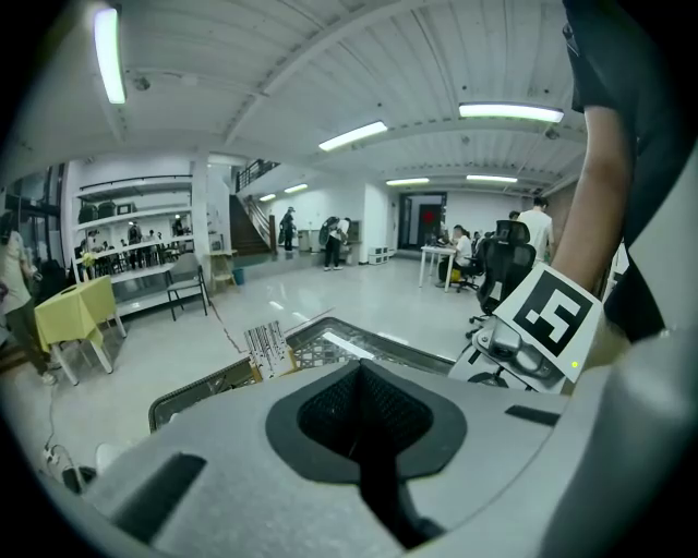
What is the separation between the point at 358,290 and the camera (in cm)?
284.1

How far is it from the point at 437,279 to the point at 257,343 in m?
3.94

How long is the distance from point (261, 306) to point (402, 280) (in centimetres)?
273.7

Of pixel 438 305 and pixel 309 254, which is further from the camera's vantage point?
pixel 309 254

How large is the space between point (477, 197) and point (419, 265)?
3.08 meters

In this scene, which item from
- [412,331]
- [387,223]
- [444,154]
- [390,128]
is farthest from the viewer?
[387,223]

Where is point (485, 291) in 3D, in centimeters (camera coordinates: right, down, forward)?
(131.8, 12.8, 142.8)

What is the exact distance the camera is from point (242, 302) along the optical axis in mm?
2125

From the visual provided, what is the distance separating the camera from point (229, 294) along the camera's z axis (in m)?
2.35

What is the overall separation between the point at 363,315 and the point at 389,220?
14.952 ft

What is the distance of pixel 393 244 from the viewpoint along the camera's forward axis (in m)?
6.17

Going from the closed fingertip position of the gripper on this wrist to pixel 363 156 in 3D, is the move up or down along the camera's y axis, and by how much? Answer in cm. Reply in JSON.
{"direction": "up", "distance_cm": 302.6}

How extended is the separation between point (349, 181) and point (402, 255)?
3.48 m

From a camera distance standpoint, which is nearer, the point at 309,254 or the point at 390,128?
the point at 390,128

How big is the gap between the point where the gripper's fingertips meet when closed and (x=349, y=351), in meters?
0.39

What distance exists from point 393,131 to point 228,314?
3.85m

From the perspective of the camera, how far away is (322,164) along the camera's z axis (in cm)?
373.0

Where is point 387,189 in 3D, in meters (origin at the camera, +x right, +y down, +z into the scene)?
(1.063, -3.049, 5.130)

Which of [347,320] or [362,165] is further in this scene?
[362,165]

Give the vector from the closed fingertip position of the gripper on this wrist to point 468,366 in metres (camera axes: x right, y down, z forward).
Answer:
(0.106, 0.036, 0.027)

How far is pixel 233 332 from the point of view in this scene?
144.9 centimetres

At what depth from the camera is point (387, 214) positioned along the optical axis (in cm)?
540.9

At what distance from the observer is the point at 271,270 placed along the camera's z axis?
3.52 metres

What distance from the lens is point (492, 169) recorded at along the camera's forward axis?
2930mm

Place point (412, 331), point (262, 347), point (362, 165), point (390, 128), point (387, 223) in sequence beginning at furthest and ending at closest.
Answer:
point (387, 223) > point (362, 165) > point (390, 128) > point (412, 331) > point (262, 347)

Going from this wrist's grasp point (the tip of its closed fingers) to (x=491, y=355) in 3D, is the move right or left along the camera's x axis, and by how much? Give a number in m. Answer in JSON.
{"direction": "right", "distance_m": 0.123}

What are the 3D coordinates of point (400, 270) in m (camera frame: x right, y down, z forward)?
(1.190, -0.218, 4.319)
